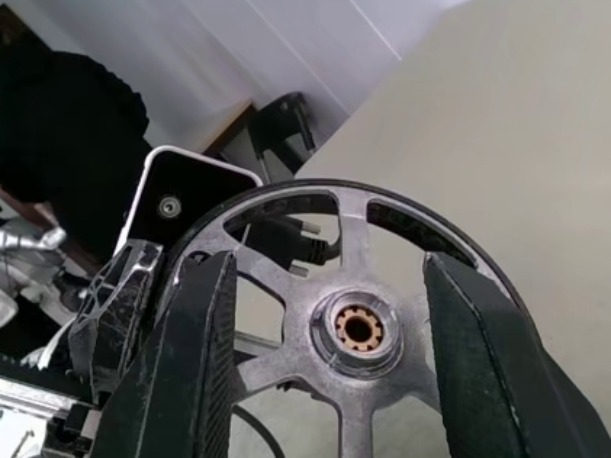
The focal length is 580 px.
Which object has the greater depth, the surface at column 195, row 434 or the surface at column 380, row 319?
The surface at column 380, row 319
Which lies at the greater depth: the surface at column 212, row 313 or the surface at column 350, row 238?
The surface at column 350, row 238
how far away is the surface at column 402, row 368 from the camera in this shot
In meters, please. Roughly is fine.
0.10 m
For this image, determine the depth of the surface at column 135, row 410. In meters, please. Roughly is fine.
0.07 m
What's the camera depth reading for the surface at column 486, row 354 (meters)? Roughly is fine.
0.08 m
